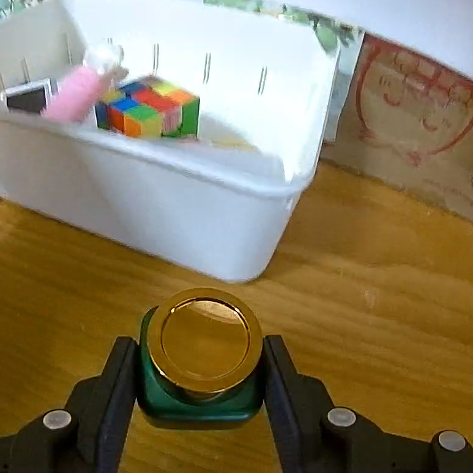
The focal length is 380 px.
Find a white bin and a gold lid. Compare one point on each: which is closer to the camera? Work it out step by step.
White bin: pixel (189, 207), depth ~ 17.8 cm
Gold lid: pixel (202, 336), depth ~ 9.7 cm
Compare the depths: 9.7 < 17.8
Closer: gold lid
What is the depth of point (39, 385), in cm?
17.4
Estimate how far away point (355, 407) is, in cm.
17.9
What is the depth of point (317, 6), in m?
0.280
